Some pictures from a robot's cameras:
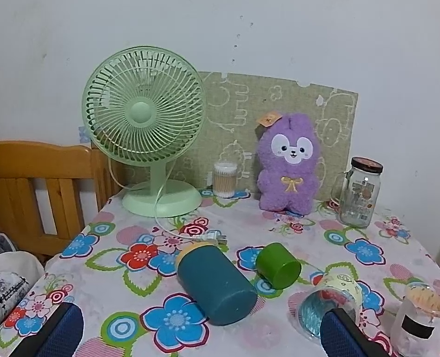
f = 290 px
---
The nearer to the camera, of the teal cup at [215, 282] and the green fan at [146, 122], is the teal cup.
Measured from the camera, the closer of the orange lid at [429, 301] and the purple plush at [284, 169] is the orange lid.
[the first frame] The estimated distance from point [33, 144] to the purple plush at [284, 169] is 643 mm.
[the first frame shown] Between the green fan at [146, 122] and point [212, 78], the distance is 249 mm.
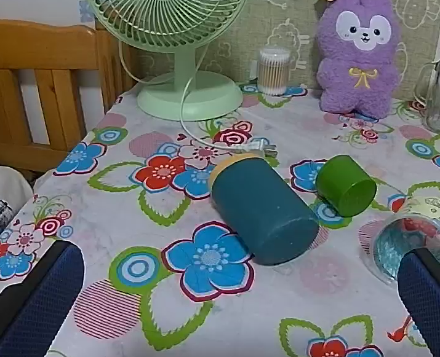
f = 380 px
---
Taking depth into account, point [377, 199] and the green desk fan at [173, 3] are 337 mm apart.
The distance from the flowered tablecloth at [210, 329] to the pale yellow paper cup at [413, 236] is 188 mm.
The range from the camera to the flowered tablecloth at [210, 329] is 279 mm.
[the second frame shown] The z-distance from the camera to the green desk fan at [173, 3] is 424 mm.
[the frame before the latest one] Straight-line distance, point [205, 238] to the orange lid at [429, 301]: 356 mm.
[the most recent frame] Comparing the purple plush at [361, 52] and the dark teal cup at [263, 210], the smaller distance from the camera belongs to the dark teal cup.
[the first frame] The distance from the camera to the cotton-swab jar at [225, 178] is 655 mm.
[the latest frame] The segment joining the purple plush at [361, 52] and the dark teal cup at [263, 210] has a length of 352 mm.
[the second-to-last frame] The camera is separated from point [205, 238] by 468 mm.
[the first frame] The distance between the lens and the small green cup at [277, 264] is 364 mm.
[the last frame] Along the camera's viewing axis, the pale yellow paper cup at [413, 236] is 298 mm out.
